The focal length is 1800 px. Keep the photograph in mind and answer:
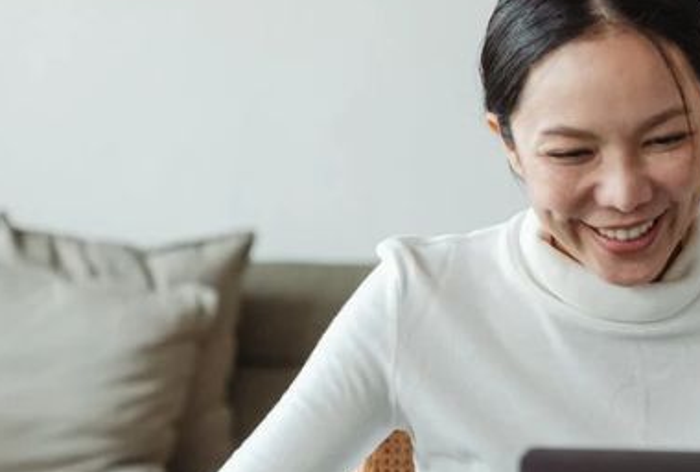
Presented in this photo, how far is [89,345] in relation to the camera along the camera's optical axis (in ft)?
10.1

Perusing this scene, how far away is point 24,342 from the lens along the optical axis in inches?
122

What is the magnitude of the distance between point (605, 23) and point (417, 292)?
0.94 ft

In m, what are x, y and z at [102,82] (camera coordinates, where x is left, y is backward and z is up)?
(0.48, -3.54, 0.30)

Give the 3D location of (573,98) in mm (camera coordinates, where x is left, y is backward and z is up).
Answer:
(-180, -1441, 110)

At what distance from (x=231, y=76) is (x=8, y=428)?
86 centimetres

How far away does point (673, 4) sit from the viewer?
1476mm

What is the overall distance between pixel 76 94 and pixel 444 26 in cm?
73

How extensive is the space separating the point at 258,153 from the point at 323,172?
131mm

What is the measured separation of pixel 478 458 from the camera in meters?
1.53

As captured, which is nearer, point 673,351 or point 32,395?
point 673,351

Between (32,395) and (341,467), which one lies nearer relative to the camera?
(341,467)

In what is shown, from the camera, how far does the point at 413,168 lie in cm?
348

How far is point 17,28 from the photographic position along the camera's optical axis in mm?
3549

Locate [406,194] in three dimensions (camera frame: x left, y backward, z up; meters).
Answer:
(-0.11, -3.48, 0.08)

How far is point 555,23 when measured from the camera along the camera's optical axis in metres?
1.47

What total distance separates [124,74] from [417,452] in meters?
2.09

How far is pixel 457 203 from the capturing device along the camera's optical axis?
11.4 feet

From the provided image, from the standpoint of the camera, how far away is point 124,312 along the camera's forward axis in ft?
10.1

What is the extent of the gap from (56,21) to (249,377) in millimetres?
823
